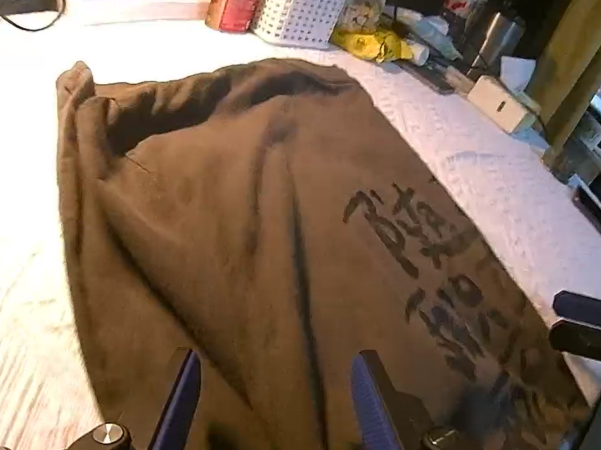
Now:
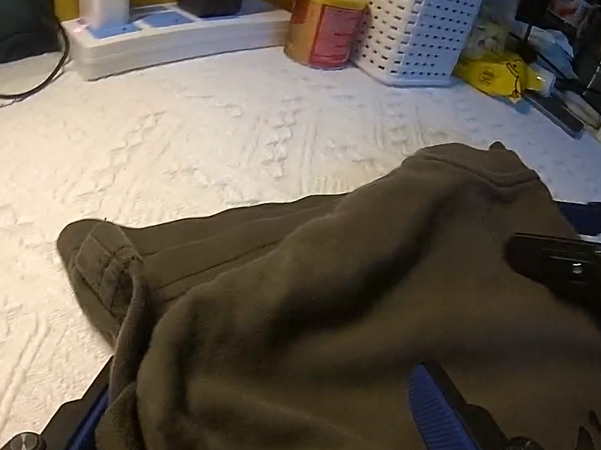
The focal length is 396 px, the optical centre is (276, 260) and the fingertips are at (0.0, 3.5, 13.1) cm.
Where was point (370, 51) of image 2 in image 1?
[263, 22]
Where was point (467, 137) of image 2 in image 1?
[312, 61]
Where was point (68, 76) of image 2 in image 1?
[62, 23]
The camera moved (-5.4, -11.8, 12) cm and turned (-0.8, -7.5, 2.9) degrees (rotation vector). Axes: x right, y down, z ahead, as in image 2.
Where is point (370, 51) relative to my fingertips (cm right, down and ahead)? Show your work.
In image 1: (263, 22)
Lens distortion: too large to triangulate
Estimated depth ≈ 28.3 cm
Right of the camera ≈ 7.7 cm
Down from the camera ≈ -17.0 cm
From the fingertips = (right, down, depth) - fingertips = (7.7, -17.0, 28.3) - (0.0, 3.5, 13.1) = (7.7, -20.5, 15.2) cm
Between the fingers? no
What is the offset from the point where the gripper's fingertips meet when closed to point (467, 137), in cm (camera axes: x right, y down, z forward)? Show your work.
In image 1: (312, 61)
Lens distortion: too large to triangulate
Estimated depth ≈ 26.7 cm
Right of the camera ≈ 14.6 cm
Down from the camera ≈ -9.5 cm
From the fingertips = (right, down, depth) - fingertips = (14.6, -9.5, 26.7) - (0.0, 3.5, 13.1) = (14.6, -13.0, 13.6) cm
Between the fingers? no
